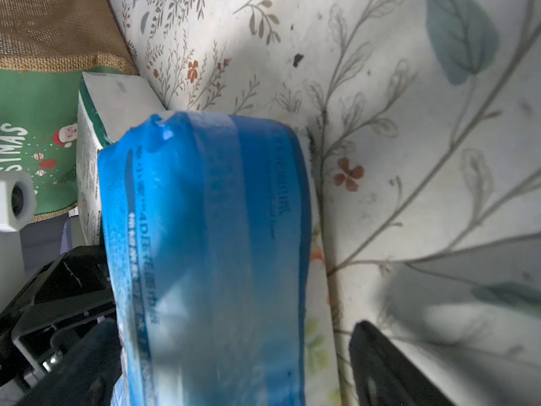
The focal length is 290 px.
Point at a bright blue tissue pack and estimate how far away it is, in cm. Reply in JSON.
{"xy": [202, 178], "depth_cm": 7.9}
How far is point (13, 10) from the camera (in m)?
0.282
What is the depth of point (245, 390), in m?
0.081
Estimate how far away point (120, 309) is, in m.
0.084
